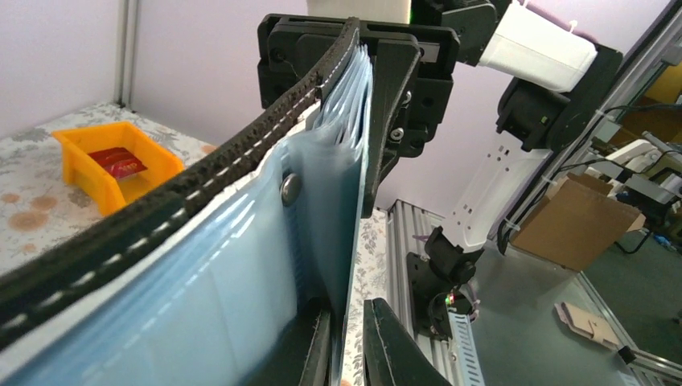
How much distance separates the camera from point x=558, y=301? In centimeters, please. ~81.9 cm.
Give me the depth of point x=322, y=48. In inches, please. ~6.1 in.
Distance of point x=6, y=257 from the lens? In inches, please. ~16.6 in.
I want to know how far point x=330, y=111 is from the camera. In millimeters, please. ~78 mm.
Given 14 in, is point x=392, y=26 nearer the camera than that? Yep.
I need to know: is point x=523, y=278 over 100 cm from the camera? Nope.
